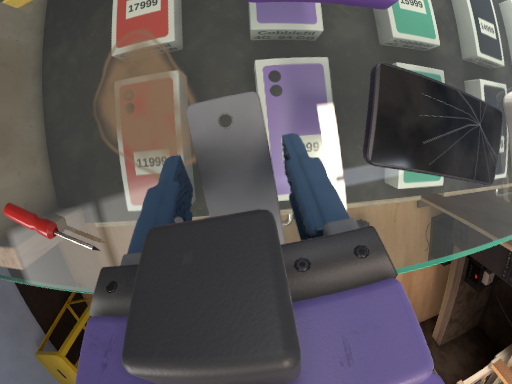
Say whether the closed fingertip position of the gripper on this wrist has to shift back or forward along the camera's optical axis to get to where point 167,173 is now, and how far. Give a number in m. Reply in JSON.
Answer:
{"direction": "back", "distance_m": 0.023}

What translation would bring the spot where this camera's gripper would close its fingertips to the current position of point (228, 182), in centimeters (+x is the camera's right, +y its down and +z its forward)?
(-0.5, 1.2, 0.9)

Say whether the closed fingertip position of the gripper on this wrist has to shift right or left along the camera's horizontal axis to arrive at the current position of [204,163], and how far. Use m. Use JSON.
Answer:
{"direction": "left", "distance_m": 0.020}

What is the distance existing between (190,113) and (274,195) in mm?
77

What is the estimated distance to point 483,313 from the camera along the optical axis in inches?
46.31

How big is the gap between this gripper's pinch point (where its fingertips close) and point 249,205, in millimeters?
31

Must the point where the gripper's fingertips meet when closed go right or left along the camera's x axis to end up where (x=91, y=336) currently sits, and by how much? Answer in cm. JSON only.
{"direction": "left", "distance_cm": 3.5}

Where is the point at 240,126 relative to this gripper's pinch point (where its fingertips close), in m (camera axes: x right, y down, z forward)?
(0.004, -0.023, -0.001)

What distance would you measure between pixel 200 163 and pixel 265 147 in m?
0.043

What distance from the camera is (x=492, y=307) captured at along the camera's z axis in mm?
1090

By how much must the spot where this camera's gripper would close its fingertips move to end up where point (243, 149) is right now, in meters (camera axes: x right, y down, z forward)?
(0.005, -0.009, 0.003)

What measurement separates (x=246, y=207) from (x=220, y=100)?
2.83 inches

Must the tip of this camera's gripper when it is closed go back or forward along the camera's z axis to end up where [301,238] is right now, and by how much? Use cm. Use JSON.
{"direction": "back", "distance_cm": 4.0}

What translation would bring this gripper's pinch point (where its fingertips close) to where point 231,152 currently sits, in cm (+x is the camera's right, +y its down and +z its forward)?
(-0.2, -0.7, 0.4)

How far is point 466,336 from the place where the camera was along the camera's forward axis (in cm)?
118.7

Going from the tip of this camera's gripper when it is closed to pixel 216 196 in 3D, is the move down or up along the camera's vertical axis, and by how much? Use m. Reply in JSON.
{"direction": "down", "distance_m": 0.021}

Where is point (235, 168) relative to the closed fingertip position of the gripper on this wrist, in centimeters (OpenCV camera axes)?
(0.0, 0.3, 0.6)

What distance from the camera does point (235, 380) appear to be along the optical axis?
0.034 meters

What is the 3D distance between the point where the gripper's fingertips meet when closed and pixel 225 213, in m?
0.036

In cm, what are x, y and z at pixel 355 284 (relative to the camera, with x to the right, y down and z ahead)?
(2.6, 2.4, 6.0)
